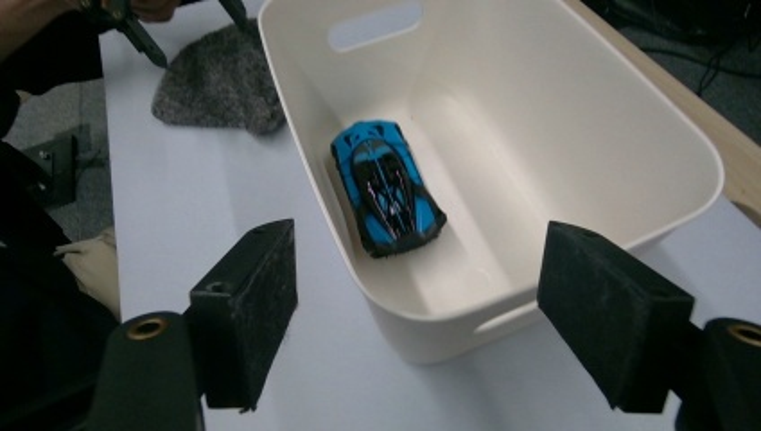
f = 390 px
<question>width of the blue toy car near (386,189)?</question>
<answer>6.4 centimeters</answer>
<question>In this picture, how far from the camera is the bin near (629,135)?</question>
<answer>23.0 centimeters</answer>
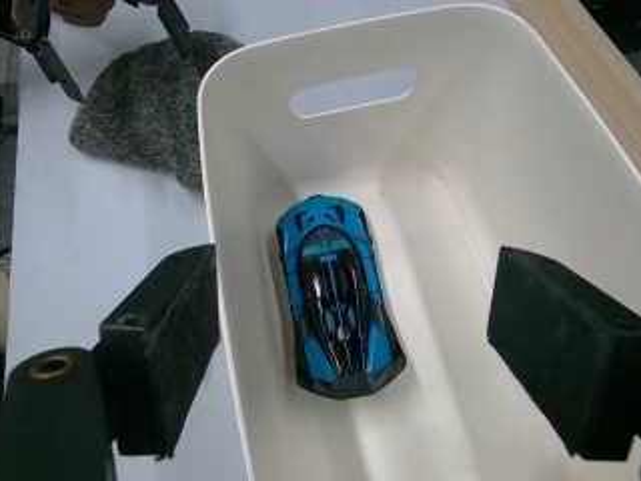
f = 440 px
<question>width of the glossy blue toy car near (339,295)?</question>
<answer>6.3 centimeters</answer>
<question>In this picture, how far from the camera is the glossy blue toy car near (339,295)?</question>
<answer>28.7 centimeters</answer>
